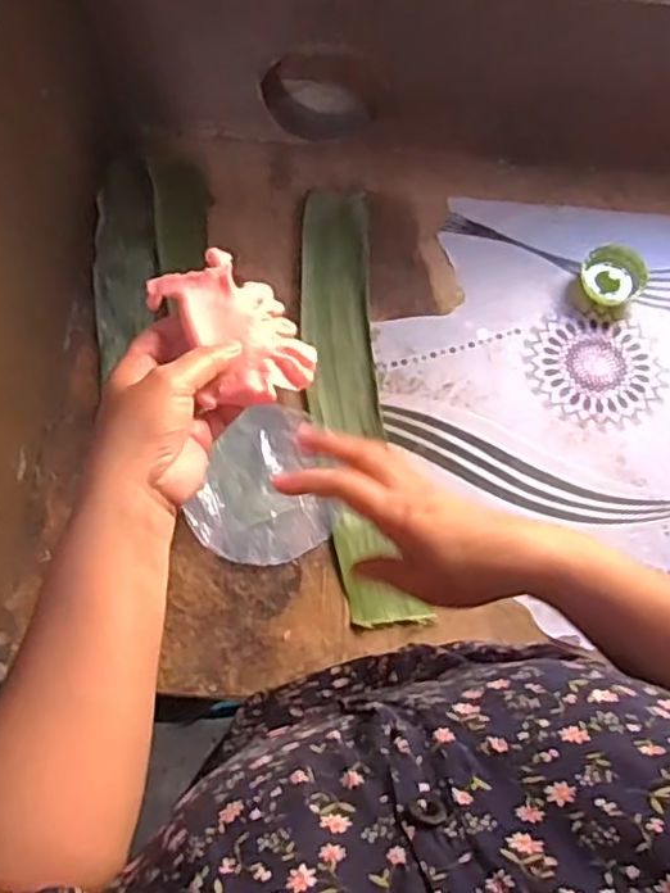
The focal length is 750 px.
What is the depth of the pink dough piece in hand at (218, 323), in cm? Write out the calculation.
Edges: (211, 247), (286, 390)
Real span ~ 9.5 cm
Apparent span = sqrt((286 - 211)**2 + (390 - 247)**2) = 161 px
Depth = focal length * real span / apparent span = 750 * 9.5 / 161 = 44.3 cm
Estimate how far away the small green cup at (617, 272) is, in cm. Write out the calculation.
Edges: (578, 275), (648, 275)
Real span ~ 6.7 cm
Apparent span = 648 - 578 = 70 px
Depth = focal length * real span / apparent span = 750 * 6.7 / 70 = 71.8 cm
